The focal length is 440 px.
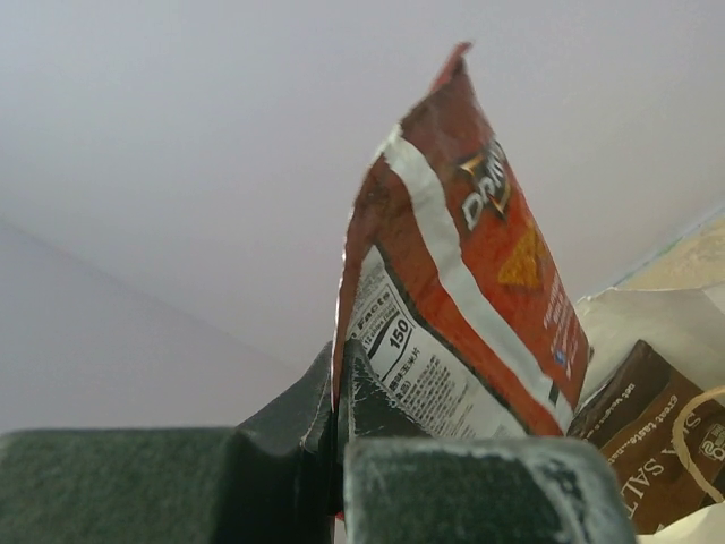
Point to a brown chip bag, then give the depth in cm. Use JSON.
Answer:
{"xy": [646, 443], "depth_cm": 42.6}

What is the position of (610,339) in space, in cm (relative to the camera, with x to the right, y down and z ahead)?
(22.3, 5.9, 40.3)

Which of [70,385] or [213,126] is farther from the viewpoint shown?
[213,126]

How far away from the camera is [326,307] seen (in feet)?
1.915

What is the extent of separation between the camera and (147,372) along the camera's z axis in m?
0.441

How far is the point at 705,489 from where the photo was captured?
1.395ft

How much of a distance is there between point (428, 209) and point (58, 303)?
41.9 cm

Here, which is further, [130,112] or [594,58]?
[594,58]

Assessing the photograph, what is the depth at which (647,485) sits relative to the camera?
0.440m

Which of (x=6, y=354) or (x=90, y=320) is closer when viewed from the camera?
(x=6, y=354)

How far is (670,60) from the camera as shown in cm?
48.3

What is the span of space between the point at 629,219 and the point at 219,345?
1.888 ft

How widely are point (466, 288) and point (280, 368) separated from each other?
0.486 meters

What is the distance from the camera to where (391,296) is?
14.2cm

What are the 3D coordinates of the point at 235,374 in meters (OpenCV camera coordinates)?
(-0.161, 0.119, 0.533)

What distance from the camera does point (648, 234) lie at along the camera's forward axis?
0.632 meters

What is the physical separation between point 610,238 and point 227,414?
0.556m

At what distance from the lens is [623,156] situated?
0.545m
